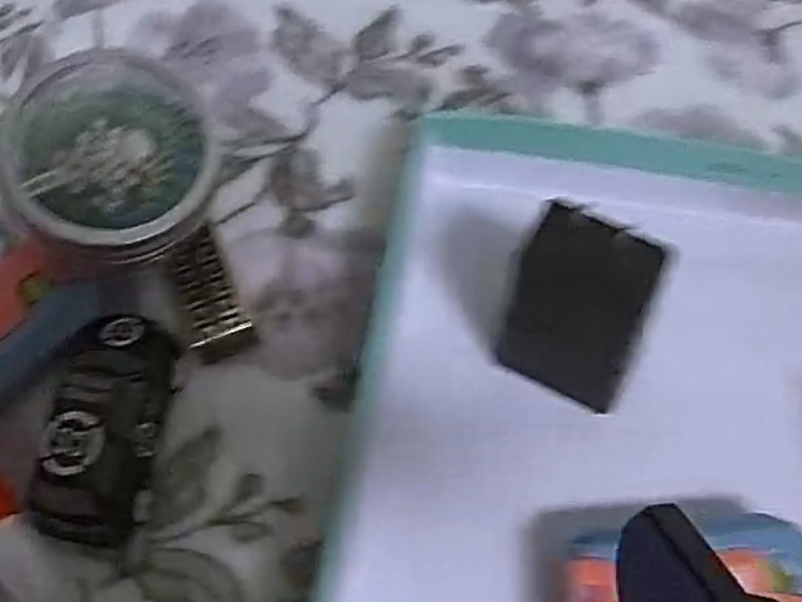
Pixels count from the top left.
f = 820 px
Question: Someone told to hand over the right one of the black cube seen at <582, 302> and the small patterned tag seen at <210, 298>, as seen in this photo, gives the black cube seen at <582, 302>. Was that wrong?
Answer: no

Question: To look directly at the black key fob, should a person facing the camera head-on turn right or left?
Answer: right

Question: Is this statement false or true: the black key fob is not to the left of the black cube seen at <582, 302>?
Answer: false

Question: Trimming the picture strip by strip from its top, does the small patterned tag seen at <210, 298> survive longer than the black key fob?
Answer: no

Question: After turning this image 90 degrees to the right, is the small patterned tag seen at <210, 298> in the top or bottom half?
Answer: top

